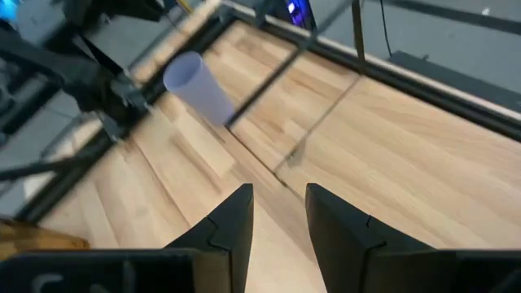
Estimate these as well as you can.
Query: If I wanted my jaws lined up with the cup, how far would I slide sideways (cm)? Use signs: + is left.
Result: +10
Query: how far do the fingers have to go forward to get to the cup
Use cm.
Result: 38
